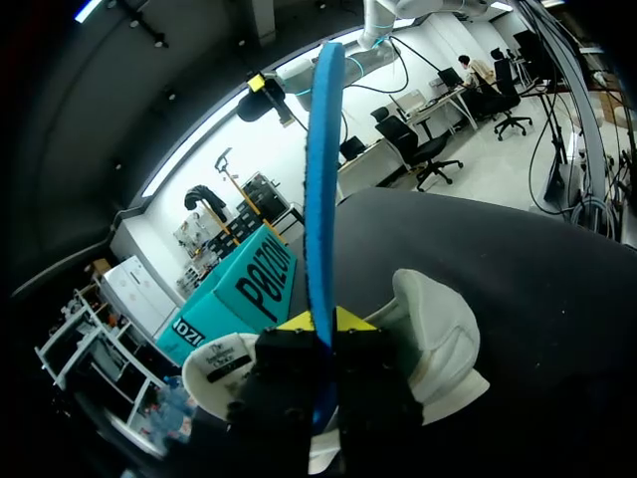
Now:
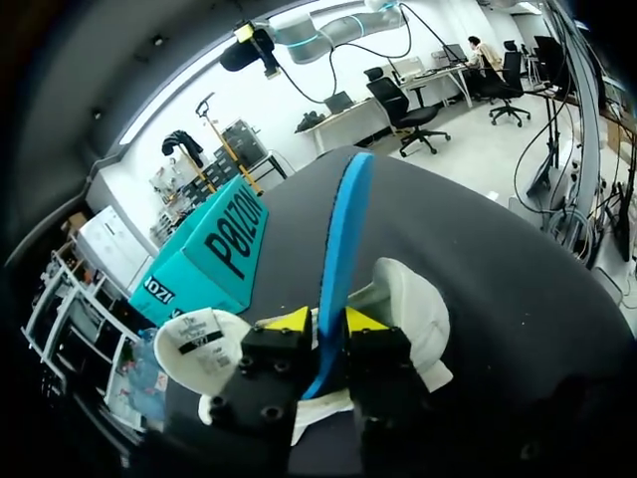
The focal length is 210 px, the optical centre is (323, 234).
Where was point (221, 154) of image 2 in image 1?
[244, 209]
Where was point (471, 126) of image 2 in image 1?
[480, 148]
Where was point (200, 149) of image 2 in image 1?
[223, 204]
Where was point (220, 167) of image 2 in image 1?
[244, 222]
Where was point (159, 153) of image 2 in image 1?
[182, 208]
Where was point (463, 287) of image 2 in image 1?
[496, 295]
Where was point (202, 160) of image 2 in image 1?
[225, 215]
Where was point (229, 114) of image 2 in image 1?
[248, 168]
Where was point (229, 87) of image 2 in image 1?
[246, 140]
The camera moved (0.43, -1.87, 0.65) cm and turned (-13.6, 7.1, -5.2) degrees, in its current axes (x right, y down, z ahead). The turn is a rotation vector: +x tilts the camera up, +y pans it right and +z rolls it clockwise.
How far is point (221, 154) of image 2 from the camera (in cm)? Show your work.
Same point in image 1: (244, 209)
Lens distortion: too large to triangulate
Depth by eye ≈ 240.2 cm
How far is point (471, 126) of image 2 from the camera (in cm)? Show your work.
Same point in image 1: (480, 148)
Lens distortion: too large to triangulate
Depth by eye ≈ 191.9 cm
